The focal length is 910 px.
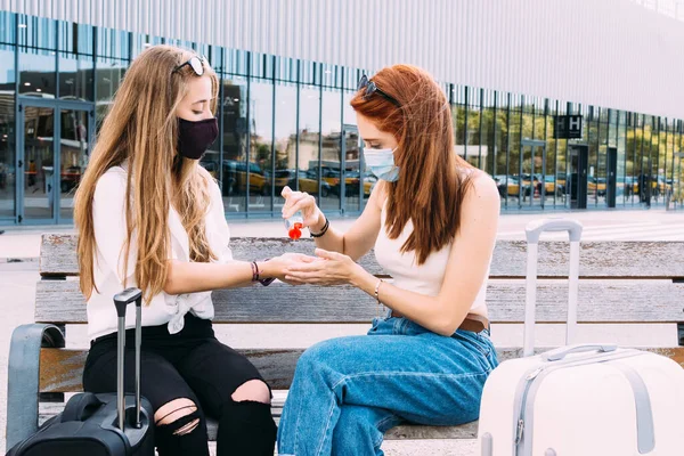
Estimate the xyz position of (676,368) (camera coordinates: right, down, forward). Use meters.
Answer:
(0.98, 0.41, 2.66)

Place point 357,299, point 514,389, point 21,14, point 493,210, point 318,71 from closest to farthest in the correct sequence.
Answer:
point 514,389 → point 493,210 → point 357,299 → point 21,14 → point 318,71

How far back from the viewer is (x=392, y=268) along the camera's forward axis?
3.20m

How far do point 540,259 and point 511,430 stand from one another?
5.04 ft

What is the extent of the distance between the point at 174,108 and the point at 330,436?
1294mm

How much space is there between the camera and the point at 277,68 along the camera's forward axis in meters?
26.1

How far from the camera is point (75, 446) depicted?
94.0 inches

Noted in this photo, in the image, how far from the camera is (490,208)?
3.07 metres

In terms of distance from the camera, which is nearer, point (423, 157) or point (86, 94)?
point (423, 157)

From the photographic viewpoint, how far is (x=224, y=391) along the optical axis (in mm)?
3029

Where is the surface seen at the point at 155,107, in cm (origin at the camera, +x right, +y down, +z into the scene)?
(-66, -42, 320)

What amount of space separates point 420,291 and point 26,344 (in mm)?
1322

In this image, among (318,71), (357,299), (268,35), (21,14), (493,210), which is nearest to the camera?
(493,210)

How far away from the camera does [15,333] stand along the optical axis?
2994 mm

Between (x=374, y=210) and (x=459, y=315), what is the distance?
73cm

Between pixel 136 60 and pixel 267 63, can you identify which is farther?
pixel 267 63

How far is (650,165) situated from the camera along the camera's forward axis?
46.1 m

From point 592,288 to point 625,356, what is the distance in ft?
4.14

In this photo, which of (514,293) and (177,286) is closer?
(177,286)

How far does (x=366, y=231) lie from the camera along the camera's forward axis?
360 cm

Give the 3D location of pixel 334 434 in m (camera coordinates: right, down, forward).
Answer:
(-0.02, 0.62, 2.74)

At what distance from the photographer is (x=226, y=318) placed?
12.1ft

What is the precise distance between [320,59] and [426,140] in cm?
2140
